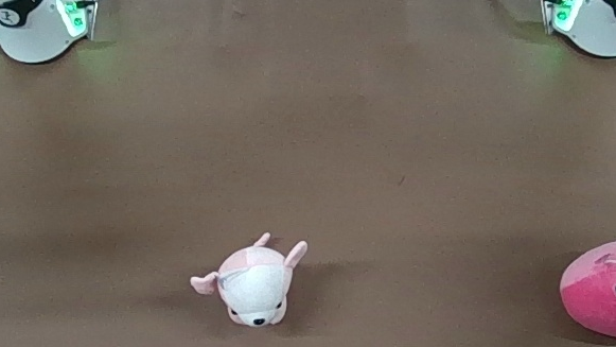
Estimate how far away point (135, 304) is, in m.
1.127
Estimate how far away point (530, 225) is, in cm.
116.2
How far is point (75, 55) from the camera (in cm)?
129.4
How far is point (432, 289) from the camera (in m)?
1.125
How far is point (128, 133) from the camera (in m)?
1.240
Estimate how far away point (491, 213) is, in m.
1.175
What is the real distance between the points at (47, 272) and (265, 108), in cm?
46.7
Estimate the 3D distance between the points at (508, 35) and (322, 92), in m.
0.373
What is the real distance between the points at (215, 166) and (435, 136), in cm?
38.7
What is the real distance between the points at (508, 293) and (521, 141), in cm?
28.4
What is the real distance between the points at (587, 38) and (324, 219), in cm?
57.8
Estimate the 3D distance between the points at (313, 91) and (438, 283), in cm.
41.5
